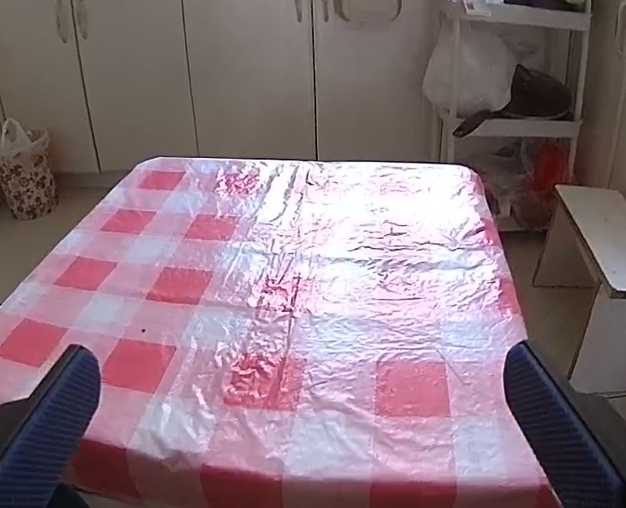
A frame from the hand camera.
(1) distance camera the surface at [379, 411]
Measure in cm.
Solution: Roughly 33.8 centimeters from the viewpoint.
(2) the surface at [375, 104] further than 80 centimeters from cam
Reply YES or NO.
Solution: YES
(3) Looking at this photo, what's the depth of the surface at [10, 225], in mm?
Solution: It's about 1412 millimeters away.
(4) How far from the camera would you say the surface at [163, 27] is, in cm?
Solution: About 127.3 centimeters from the camera.
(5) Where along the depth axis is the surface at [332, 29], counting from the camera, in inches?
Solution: It's 48.6 inches away.
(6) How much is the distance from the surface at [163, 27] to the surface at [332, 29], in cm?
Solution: About 48.7 centimeters, straight-line.
